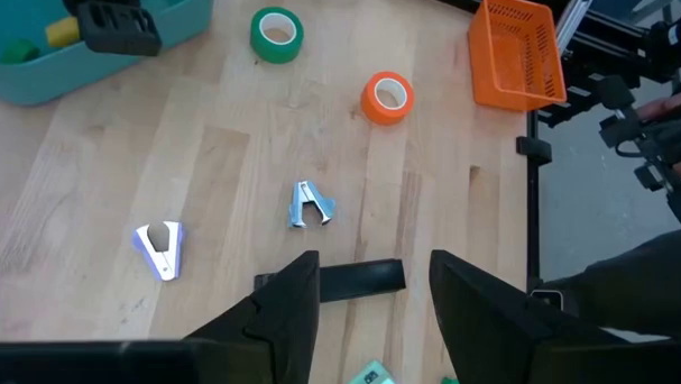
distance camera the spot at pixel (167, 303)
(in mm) Around 343 mm.
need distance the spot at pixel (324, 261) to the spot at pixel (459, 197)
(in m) I get 0.195 m.
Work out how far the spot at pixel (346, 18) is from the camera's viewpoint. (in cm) It's about 48.9 cm away.
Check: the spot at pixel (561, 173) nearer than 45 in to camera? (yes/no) No.
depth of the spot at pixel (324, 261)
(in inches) Somewhere near 15.5 in.
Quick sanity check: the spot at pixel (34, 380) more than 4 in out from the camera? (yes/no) No.
